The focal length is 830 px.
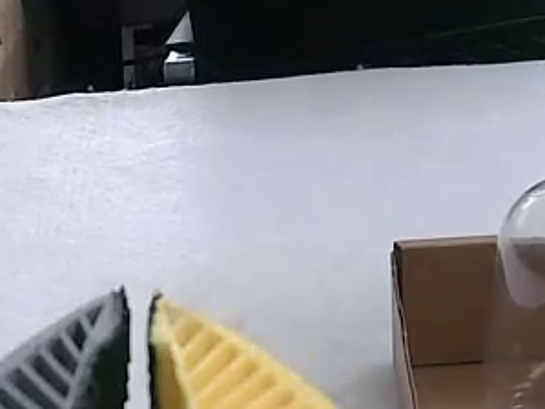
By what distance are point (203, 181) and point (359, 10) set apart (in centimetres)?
27.8

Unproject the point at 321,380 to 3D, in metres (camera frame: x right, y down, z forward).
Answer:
(0.018, 0.065, 0.319)

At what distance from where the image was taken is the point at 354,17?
0.648 m

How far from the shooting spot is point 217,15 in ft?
2.153

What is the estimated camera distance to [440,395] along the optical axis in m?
0.300

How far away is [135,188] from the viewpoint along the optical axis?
422 mm

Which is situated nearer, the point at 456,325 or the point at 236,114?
the point at 456,325

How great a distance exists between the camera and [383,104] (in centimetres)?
48.0

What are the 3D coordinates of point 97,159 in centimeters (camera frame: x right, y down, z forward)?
(-9.5, -2.4, 44.3)

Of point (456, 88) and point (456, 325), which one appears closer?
point (456, 325)

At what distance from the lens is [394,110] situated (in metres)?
0.474

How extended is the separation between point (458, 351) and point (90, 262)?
0.545 feet

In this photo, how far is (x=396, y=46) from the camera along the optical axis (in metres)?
0.661

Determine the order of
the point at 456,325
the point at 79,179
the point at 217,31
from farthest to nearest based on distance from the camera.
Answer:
the point at 217,31
the point at 79,179
the point at 456,325

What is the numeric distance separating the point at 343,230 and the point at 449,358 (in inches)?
3.87

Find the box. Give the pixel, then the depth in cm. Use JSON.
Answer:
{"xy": [445, 293], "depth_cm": 29.2}

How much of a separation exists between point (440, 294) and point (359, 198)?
0.409 ft

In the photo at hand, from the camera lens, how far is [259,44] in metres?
0.669
